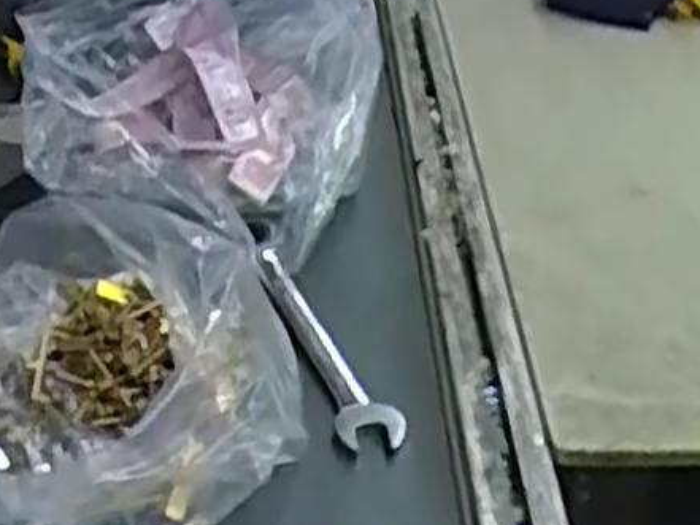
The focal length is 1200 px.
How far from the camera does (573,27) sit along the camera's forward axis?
0.962 metres

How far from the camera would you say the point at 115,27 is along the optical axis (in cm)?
76.4

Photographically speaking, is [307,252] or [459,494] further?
[307,252]

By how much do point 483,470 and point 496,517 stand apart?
0.094 feet

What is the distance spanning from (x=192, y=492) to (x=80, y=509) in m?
0.051

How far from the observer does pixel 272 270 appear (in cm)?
68.7

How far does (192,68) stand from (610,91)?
1.088 feet

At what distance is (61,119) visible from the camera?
71.7cm

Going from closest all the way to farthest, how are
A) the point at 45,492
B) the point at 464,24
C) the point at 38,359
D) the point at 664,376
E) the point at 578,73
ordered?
the point at 45,492, the point at 38,359, the point at 664,376, the point at 578,73, the point at 464,24

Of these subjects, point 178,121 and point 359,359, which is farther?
point 178,121

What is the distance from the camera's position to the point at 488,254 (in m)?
0.728

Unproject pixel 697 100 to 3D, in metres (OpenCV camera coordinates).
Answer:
(0.232, -0.109, 0.834)

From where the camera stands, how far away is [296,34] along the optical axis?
0.747 meters

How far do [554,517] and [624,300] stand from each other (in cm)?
16.6

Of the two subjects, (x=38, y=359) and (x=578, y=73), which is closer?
(x=38, y=359)

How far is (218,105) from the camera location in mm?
709

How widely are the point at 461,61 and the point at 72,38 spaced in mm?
325

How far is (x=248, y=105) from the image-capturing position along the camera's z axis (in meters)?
0.720

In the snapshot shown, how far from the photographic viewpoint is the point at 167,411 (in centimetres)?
50.2

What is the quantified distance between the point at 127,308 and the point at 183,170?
12.6 cm

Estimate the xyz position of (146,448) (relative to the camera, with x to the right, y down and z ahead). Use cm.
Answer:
(-8.8, 8.0, 51.1)

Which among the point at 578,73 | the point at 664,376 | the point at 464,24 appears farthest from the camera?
the point at 464,24

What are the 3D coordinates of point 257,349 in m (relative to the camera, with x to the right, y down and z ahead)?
(-0.044, 0.042, 0.575)
